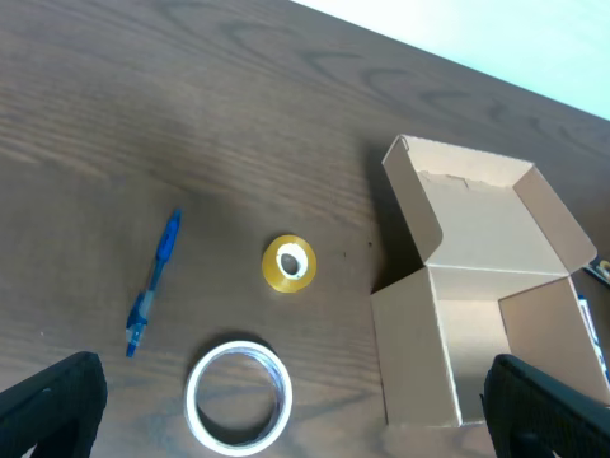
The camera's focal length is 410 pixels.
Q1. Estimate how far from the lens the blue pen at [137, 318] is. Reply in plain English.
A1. In this image, the depth of the blue pen is roughly 35 cm.

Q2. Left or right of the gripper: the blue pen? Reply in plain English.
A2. Relative to the gripper, the blue pen is on the left.

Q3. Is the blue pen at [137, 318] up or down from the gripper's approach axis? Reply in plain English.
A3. In gripper coordinates, pointing straight at the blue pen at [137, 318] requires the gripper to move down.

